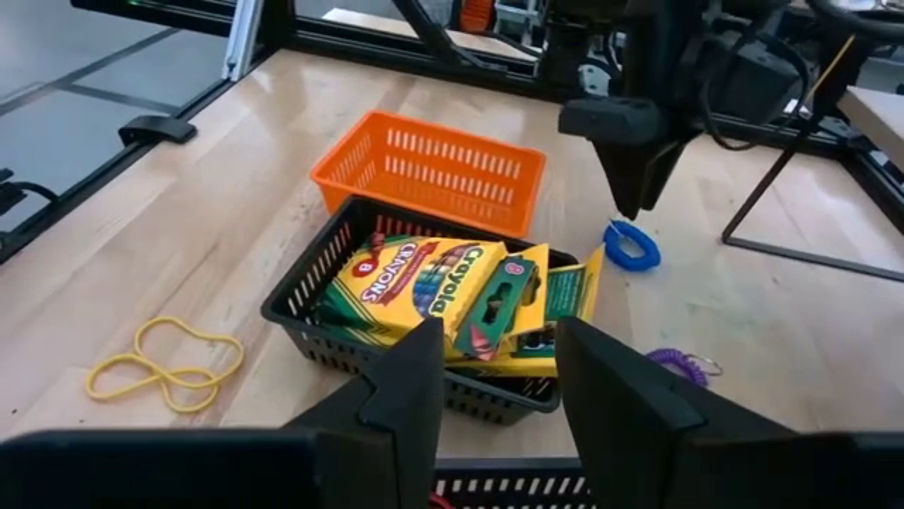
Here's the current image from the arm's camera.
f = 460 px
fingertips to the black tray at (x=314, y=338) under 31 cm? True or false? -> True.
